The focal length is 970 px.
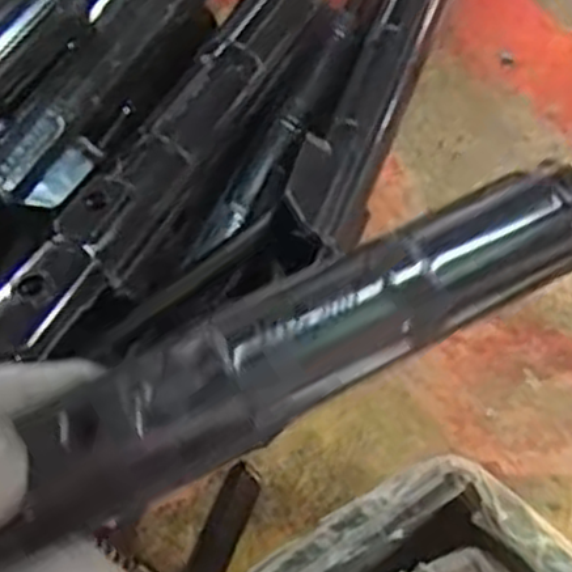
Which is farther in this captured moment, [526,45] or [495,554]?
[526,45]

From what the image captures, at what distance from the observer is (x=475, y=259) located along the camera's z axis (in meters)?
0.233

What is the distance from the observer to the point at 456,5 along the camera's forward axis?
0.438 meters

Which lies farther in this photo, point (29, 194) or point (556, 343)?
point (556, 343)

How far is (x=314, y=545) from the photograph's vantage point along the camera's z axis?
275 millimetres

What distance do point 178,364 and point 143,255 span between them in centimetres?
10.3

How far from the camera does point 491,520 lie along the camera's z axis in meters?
0.287

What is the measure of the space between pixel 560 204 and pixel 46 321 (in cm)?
14.5

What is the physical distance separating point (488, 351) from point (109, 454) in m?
0.210

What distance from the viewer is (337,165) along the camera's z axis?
1.121 ft

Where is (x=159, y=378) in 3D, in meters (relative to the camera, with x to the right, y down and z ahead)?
(-0.027, 0.020, 0.206)

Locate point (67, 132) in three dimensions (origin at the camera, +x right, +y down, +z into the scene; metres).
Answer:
(-0.072, -0.051, 0.317)

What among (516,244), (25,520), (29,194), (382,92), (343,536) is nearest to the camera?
(25,520)

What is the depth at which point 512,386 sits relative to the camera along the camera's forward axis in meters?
0.369

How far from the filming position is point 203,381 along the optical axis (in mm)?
210

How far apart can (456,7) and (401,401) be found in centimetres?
18.8

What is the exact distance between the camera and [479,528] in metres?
0.290

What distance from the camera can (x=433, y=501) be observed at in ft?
0.929

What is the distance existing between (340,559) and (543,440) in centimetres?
12.0

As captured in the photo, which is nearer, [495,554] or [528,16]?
[495,554]

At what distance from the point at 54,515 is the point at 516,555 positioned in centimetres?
15.0

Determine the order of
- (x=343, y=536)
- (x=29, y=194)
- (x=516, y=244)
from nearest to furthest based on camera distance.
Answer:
(x=516, y=244), (x=343, y=536), (x=29, y=194)

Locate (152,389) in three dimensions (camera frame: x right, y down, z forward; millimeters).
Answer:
(-28, 22, 205)
